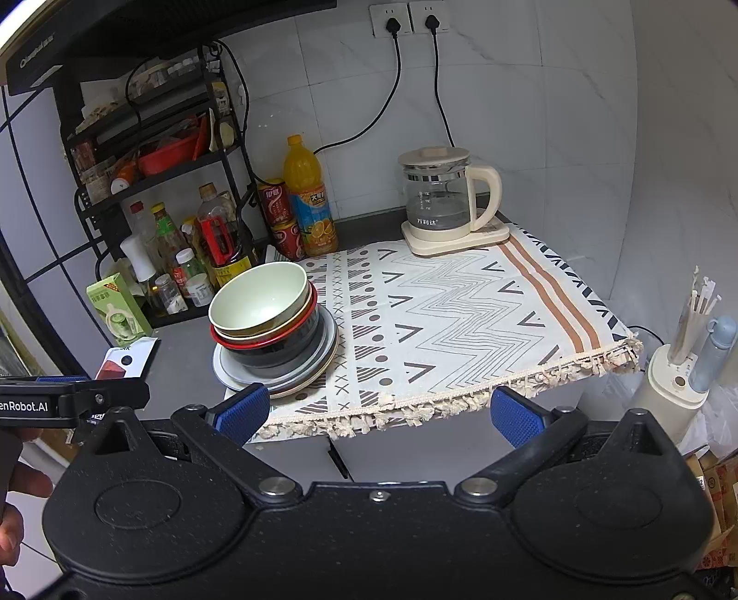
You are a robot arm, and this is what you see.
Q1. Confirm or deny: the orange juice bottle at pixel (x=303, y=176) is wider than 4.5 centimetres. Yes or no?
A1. Yes.

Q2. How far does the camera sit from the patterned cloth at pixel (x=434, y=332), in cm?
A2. 52.2 centimetres.

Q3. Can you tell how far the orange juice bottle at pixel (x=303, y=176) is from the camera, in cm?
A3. 66.5 centimetres.

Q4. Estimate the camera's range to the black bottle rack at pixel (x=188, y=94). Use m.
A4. 0.562 metres.

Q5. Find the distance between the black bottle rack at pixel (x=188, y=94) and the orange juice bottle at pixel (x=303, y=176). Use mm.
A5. 341 millimetres.

